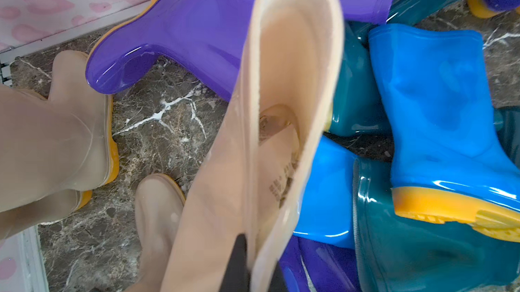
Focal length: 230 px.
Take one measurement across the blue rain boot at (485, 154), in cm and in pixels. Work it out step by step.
Physical size: about 27.4 cm
Edge pixels: (466, 31), (499, 238)
Size in pixels = sqrt((499 - 466)^2 + (238 - 31)^2) = 210 px
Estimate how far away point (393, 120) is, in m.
0.322
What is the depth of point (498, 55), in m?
0.447
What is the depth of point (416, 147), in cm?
29.0
